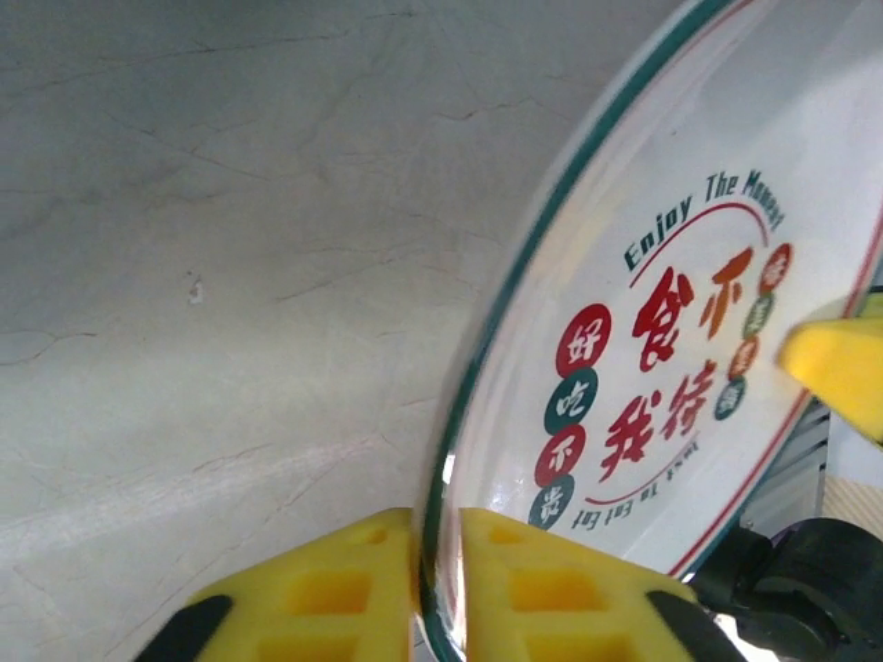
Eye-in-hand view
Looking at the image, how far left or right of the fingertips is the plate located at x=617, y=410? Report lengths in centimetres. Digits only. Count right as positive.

4.4

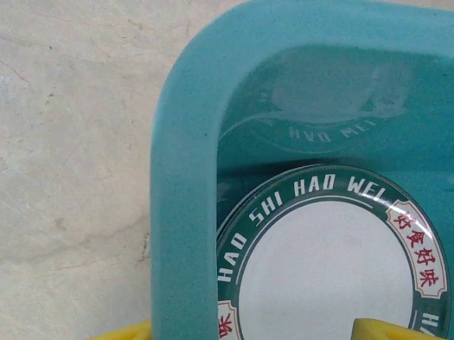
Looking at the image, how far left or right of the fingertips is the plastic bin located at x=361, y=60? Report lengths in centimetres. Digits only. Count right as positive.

3.0

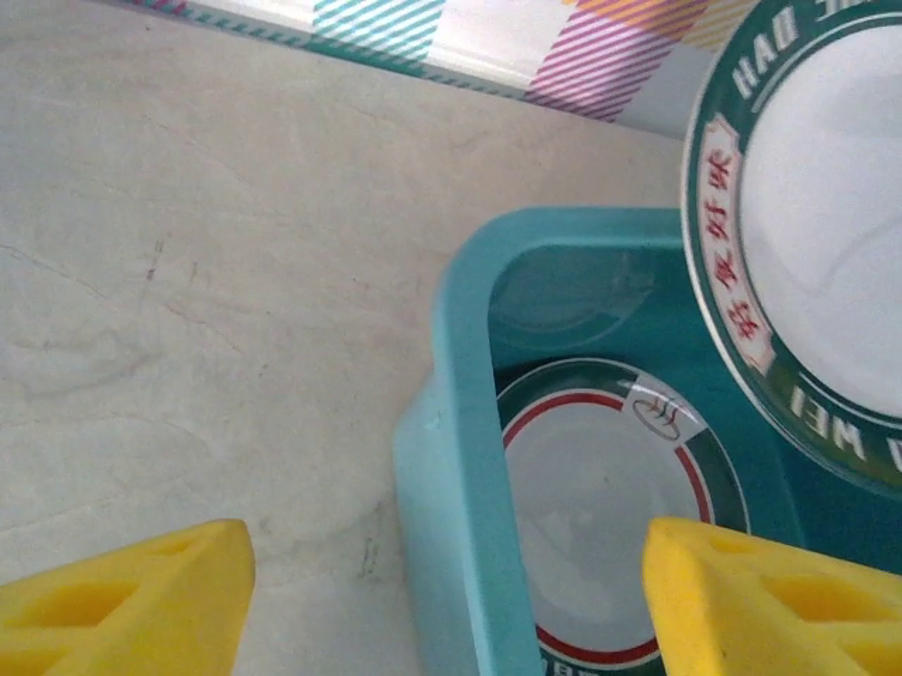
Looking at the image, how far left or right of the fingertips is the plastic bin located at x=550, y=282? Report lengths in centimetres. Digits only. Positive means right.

4.2

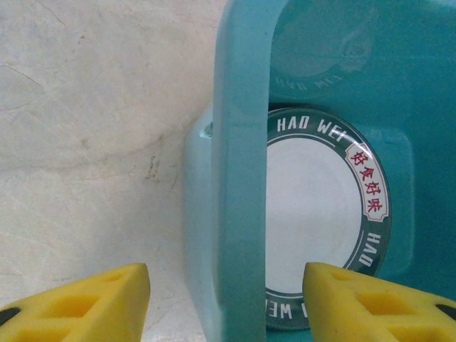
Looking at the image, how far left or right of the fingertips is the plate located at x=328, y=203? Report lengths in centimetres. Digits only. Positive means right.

9.7

